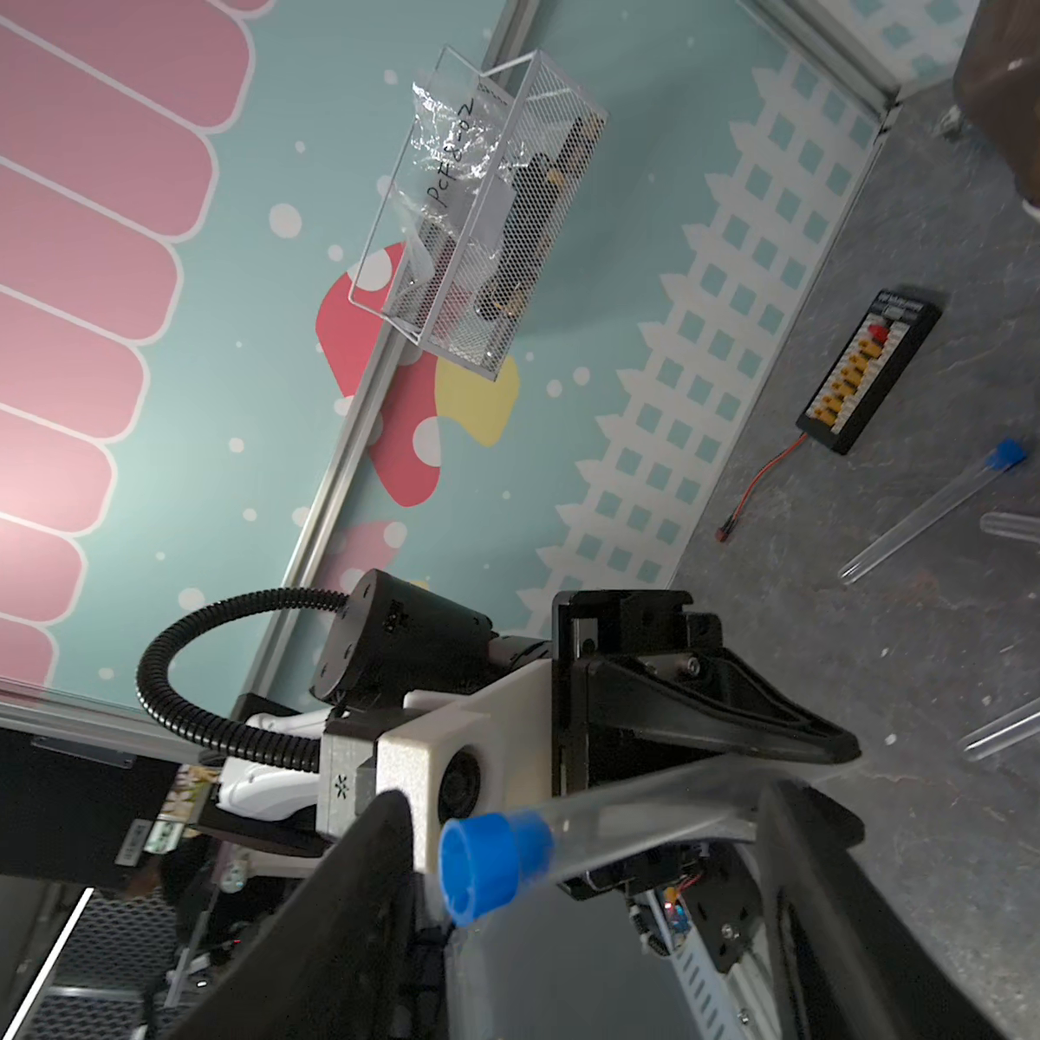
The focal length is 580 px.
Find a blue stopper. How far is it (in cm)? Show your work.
Position in the image: (496, 850)
Endpoints: (439, 876), (550, 857)
Apparent size = √((550 − 439)² + (876 − 857)²) = 113 px
Physical size ≈ 2.2 cm
Depth = focal length × physical size ÷ apparent size = 580 × 2.2 ÷ 113 = 11.3 cm
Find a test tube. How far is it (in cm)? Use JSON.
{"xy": [1010, 452], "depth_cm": 40.7}
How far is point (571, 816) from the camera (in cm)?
12.7
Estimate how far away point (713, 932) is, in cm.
49.5
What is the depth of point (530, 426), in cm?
72.7
